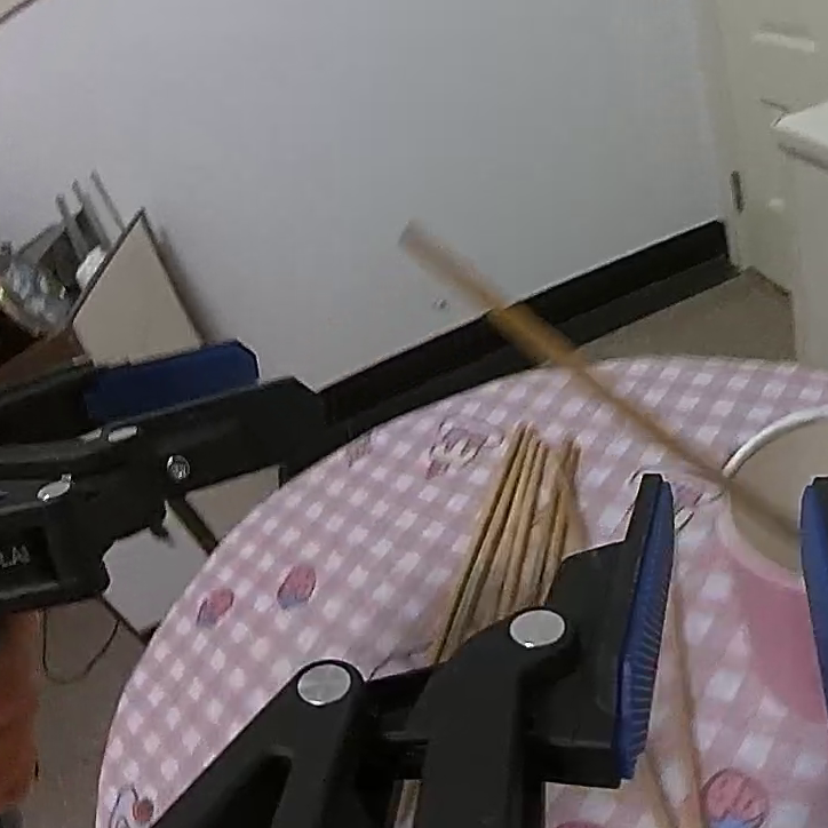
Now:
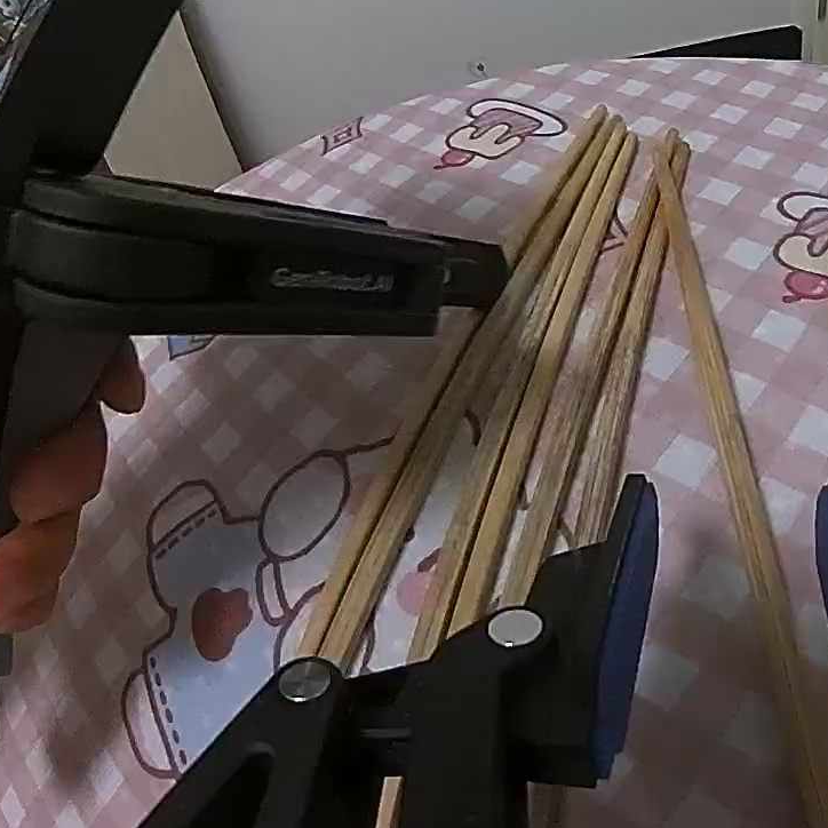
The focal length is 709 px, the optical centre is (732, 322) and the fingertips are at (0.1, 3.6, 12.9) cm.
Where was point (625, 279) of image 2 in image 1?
[544, 545]
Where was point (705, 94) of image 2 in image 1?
[591, 399]
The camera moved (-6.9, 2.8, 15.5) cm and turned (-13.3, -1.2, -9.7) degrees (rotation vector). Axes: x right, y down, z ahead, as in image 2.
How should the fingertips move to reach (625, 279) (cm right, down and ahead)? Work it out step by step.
Same point in image 1: (544, 545)
Lens distortion: too large to triangulate
Estimated depth ≈ 20.8 cm
Right of the camera = (x − centre x) × depth / focal length = (625 − 732) × 20.8 / 709 = -3.1 cm
Down from the camera = (y − centre y) × depth / focal length = (279 − 322) × 20.8 / 709 = -1.3 cm
Offset = (right, down, depth) − fingertips = (-3.1, -1.3, 20.8) − (0.1, 3.6, 12.9) = (-3.2, -4.9, 7.9) cm
Between the fingers? no
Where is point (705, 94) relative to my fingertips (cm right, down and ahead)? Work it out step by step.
Same point in image 1: (591, 399)
Lens distortion: too large to triangulate
Estimated depth ≈ 29.0 cm
Right of the camera ≈ -1.2 cm
Down from the camera ≈ -9.7 cm
Offset = (right, down, depth) − fingertips = (-1.2, -9.7, 29.0) − (0.1, 3.6, 12.9) = (-1.3, -13.3, 16.1) cm
Between the fingers? no
